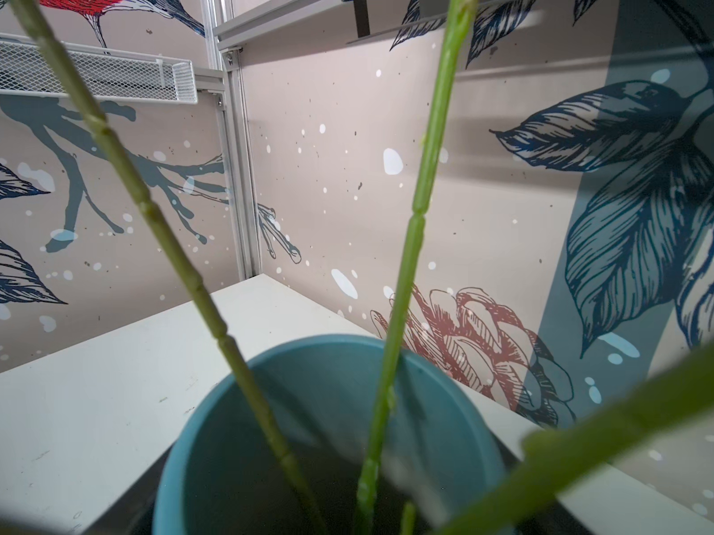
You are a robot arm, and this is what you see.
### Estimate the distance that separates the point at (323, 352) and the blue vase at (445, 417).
approx. 38 millimeters

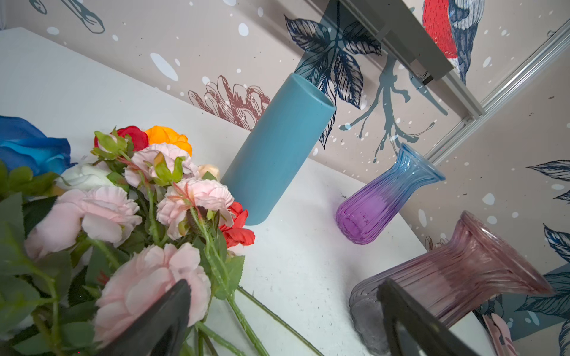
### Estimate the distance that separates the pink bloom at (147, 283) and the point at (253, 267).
approx. 169 millimeters

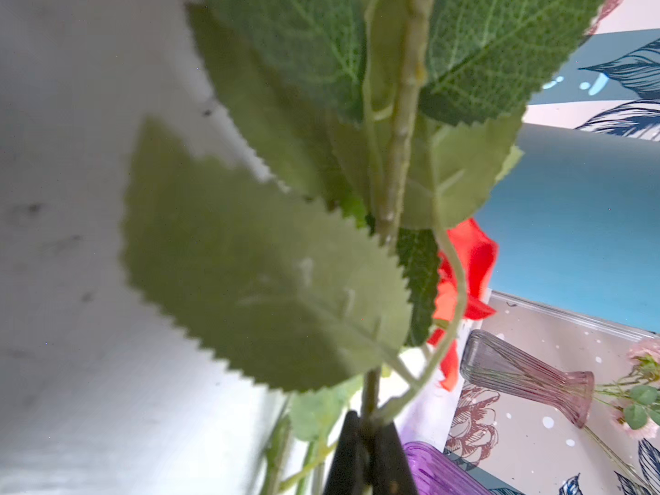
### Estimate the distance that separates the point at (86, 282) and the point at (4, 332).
approx. 13 millimeters

